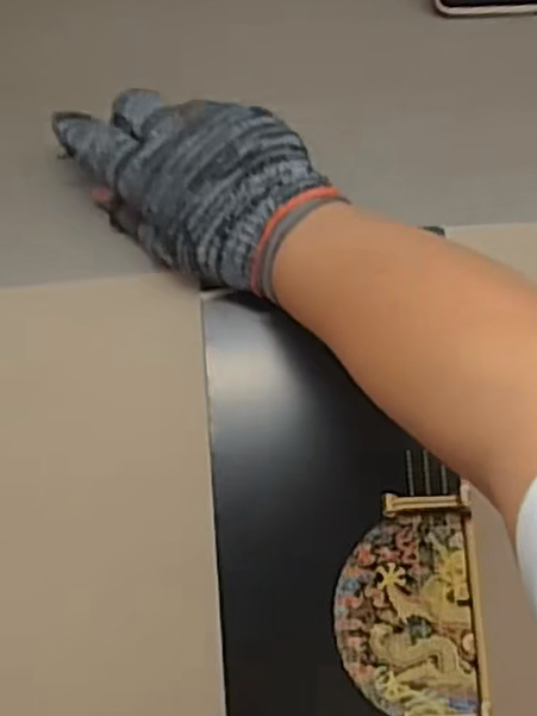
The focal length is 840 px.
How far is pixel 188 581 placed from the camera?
1.633ft

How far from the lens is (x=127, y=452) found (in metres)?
0.492

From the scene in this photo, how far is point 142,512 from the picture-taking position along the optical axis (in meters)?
0.495

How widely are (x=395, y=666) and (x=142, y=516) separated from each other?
0.555 ft

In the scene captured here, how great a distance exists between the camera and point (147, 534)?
494 millimetres

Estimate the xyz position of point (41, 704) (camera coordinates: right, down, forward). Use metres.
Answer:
(-0.125, 0.192, 0.449)

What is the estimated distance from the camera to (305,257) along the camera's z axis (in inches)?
16.28

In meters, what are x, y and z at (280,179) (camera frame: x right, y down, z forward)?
(0.006, -0.090, 0.451)

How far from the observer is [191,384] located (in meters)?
0.503

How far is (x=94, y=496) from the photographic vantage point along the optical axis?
1.591 feet

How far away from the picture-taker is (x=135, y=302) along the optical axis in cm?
49.5

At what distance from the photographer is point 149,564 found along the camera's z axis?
492 millimetres

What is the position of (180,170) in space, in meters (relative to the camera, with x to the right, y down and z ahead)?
(-0.045, -0.093, 0.442)
